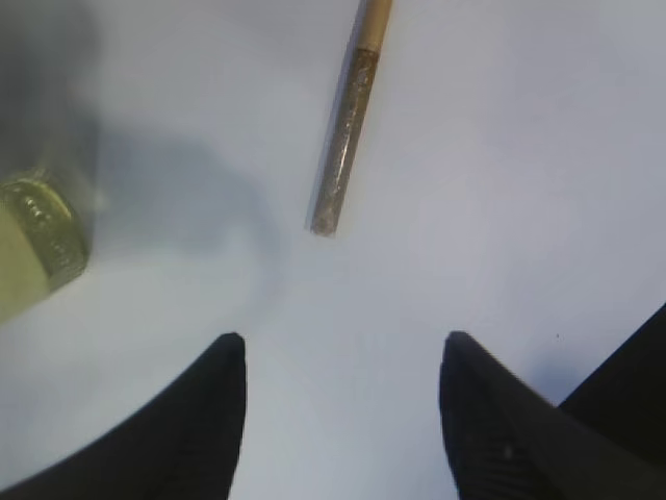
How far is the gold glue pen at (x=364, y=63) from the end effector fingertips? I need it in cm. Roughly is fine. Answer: 19
